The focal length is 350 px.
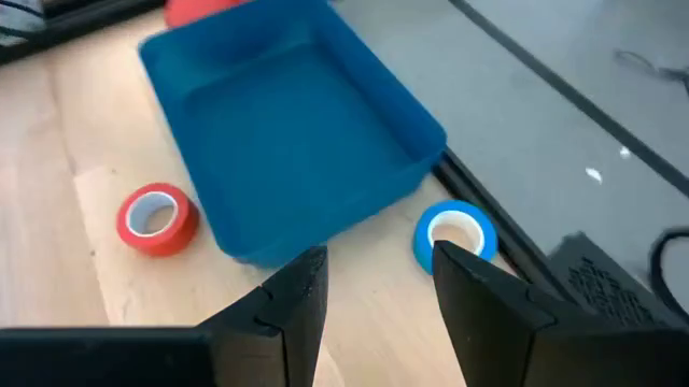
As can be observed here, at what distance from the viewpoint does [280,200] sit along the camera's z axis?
32.2 centimetres

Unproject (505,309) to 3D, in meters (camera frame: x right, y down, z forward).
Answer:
(0.030, 0.022, 0.066)

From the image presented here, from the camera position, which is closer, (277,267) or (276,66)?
(277,267)

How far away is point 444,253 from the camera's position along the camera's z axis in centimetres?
9.5

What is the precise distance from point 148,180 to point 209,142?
6.8 cm

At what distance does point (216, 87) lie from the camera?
392mm

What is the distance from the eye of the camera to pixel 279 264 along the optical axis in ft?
0.95

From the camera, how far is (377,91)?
0.34m

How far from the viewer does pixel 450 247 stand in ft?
0.33

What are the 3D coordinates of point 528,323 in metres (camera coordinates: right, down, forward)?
(0.031, 0.022, 0.060)

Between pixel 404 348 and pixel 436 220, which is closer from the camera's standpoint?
pixel 404 348

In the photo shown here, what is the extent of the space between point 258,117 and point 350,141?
10.2 cm

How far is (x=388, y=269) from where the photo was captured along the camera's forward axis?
28.8 centimetres

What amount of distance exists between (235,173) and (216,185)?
0.02m

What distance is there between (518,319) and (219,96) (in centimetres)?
38.9

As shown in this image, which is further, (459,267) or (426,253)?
(426,253)

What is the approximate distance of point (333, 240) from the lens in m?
0.30

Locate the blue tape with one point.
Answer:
(455, 233)
